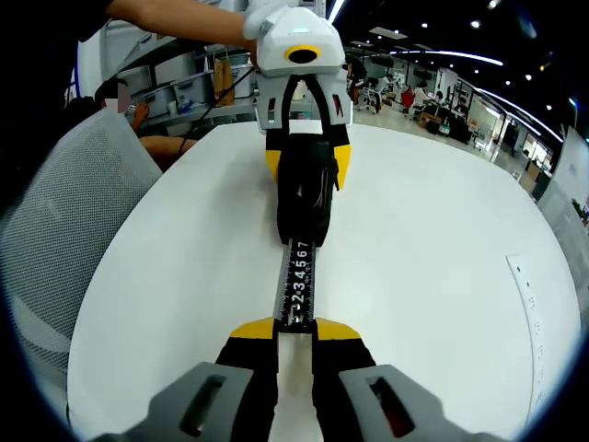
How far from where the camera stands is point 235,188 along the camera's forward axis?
0.249m

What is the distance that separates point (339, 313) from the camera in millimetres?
137

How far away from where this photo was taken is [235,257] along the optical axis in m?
0.173

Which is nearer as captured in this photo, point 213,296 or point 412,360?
point 412,360

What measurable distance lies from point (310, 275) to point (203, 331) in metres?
0.096

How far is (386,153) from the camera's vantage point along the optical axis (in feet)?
1.107

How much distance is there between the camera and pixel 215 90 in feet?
2.603

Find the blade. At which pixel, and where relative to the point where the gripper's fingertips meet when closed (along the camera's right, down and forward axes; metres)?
(299,276), offset (-0.003, -0.025, 0.018)

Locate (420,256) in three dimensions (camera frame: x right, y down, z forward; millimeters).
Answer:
(127, 29, 172)

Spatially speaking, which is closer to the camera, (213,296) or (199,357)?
(199,357)

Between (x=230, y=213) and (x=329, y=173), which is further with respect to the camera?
(x=230, y=213)

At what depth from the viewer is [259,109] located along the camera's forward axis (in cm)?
16.9

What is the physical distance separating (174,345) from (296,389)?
0.325 feet

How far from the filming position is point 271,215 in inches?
8.34

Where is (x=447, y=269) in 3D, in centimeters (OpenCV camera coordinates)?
(15.9, 4.4, 15.8)

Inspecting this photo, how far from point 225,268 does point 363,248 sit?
13.1cm

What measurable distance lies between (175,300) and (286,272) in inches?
4.09

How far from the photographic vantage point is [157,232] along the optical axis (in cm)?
19.3
